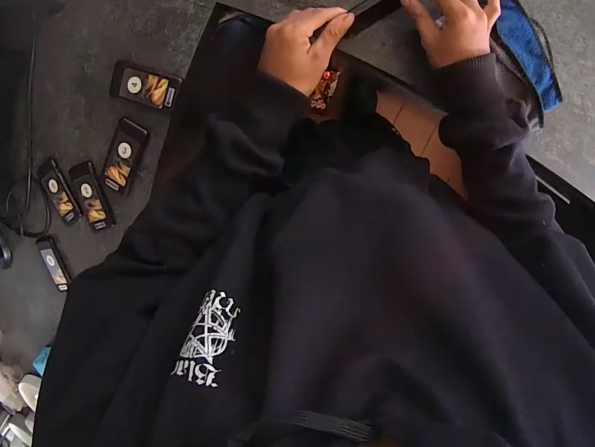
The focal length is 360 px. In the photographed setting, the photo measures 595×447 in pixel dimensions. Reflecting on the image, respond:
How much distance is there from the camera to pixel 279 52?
0.30 metres

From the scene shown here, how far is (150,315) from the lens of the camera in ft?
0.77

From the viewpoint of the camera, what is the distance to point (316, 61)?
0.30 metres

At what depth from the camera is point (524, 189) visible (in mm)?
292

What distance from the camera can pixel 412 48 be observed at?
0.35 m

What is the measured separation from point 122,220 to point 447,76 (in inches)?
17.41

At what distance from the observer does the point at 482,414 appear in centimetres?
14.5

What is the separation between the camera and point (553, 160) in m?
0.38

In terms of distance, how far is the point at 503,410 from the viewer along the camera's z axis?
0.475 ft

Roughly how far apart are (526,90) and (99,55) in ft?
1.73

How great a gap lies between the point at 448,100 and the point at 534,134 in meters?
0.17

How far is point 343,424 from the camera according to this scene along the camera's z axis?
13.1cm

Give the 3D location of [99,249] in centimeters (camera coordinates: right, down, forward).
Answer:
(-30.1, 4.3, 48.0)

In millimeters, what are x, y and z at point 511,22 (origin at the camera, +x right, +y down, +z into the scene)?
(245, -233, 312)

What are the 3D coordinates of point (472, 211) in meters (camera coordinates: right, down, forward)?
(0.170, -0.010, 0.317)

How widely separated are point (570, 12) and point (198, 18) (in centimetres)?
46.8
